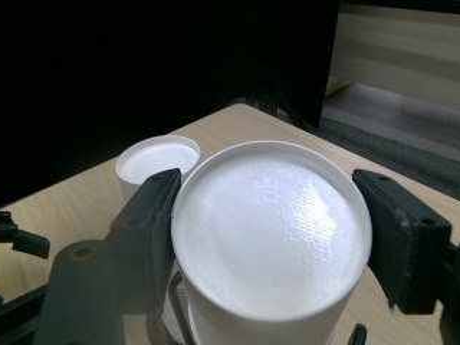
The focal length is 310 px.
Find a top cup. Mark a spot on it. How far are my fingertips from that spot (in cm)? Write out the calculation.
Where the fingertips would meet: pixel (264, 190), depth ≈ 11.2 cm
Top cup: pixel (164, 153), depth ≈ 20.8 cm
Ahead = object depth - fingertip depth = 20.8 - 11.2 = 9.6 cm
Right of the fingertips ≈ -5.9 cm
Down from the fingertips ≈ -1.9 cm
Straight-line distance = √(ahead² + right² + down²) = √(9.6² + (-5.9)² + (-1.9)²) = 11.4 cm
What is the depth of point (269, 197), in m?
0.085
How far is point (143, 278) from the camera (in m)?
0.070
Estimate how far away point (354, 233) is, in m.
0.078
